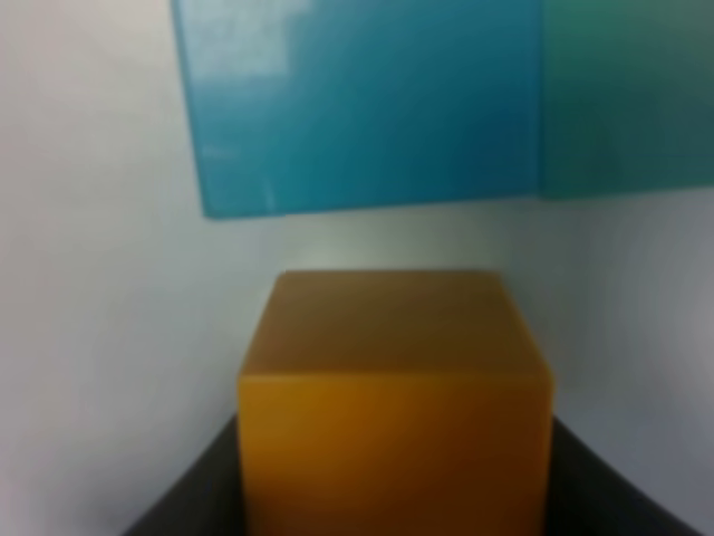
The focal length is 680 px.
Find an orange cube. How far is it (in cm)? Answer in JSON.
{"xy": [395, 390], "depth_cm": 8.6}
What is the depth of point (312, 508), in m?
0.090
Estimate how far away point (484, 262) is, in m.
0.127
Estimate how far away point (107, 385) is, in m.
0.129
